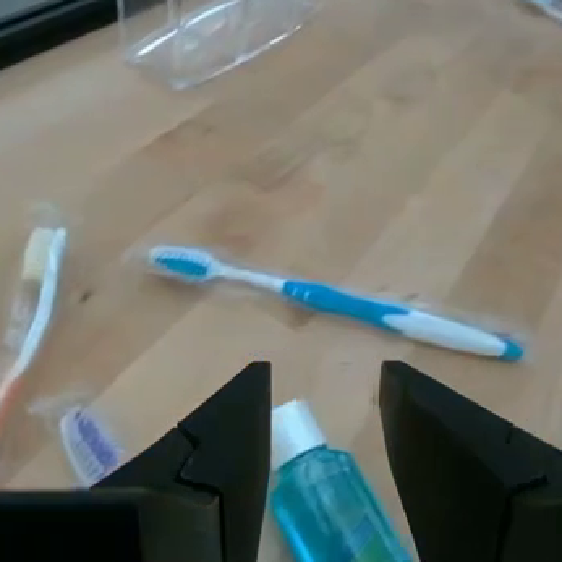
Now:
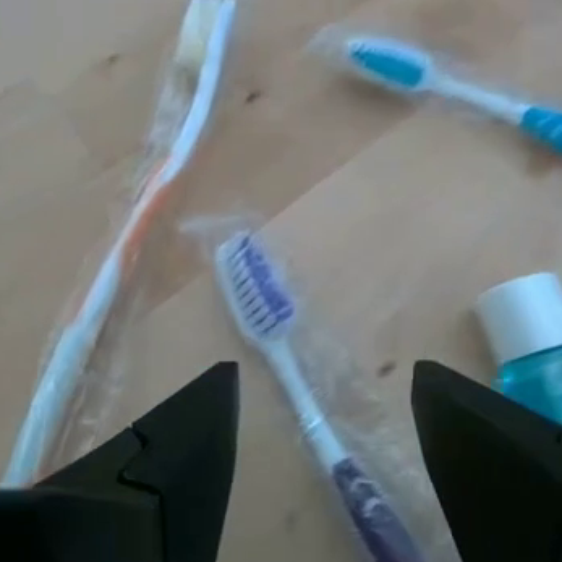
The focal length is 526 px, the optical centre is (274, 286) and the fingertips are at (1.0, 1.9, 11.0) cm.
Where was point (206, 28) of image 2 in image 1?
[44, 251]
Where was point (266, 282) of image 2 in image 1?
[96, 443]
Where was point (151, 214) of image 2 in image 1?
[7, 402]
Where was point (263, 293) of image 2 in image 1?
[94, 452]
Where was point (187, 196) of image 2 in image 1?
[36, 383]
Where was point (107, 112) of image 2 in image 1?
out of view
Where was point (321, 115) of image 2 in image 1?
[137, 307]
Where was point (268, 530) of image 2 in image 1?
out of view
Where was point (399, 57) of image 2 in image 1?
[188, 259]
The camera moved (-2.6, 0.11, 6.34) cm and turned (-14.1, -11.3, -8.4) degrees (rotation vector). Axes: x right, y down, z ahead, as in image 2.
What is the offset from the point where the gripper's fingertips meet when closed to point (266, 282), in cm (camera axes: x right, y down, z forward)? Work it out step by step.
In image 1: (96, 443)
Lens distortion: small
Corrected for the turn = (96, 443) rotated by (14.1, 11.3, 8.4) degrees = (200, 287)
Disparity in x = 200 − 266 = -66 px
Pixels from centre = 200 − 274 = -74 px
Depth = (focal length × move right − pixels from centre × move ahead) / disparity = (526 × (-2.6) − (-74) × 6.34) / (-66) = (-1367.6 − (-469.16)) / (-66) = -898.44 / (-66) = 13.6 cm
Right of the camera = (x − centre x) × depth / focal length = (266 − 274) × 13.6 / 526 = -0.2 cm
Down from the camera = (y − centre y) × depth / focal length = (282 − 286) × 13.6 / 526 = -0.1 cm
Offset = (right, down, depth) − fingertips = (-0.2, -0.1, 13.6) − (1.0, 1.9, 11.0) = (-1.2, -2.0, 2.6) cm
Would the fingertips close on that exact spot? no
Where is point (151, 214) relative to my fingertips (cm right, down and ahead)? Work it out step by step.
In image 1: (7, 402)
Lens distortion: small, but the point shifts too little to triangulate reliably
Estimated depth ≈ 15.4 cm
Right of the camera = (x − centre x) × depth / focal length = (151 − 274) × 15.4 / 526 = -3.6 cm
Down from the camera = (y − centre y) × depth / focal length = (214 − 286) × 15.4 / 526 = -2.1 cm
Offset = (right, down, depth) − fingertips = (-3.6, -2.1, 15.4) − (1.0, 1.9, 11.0) = (-4.6, -4.0, 4.4) cm
Would the fingertips close on that exact spot? no
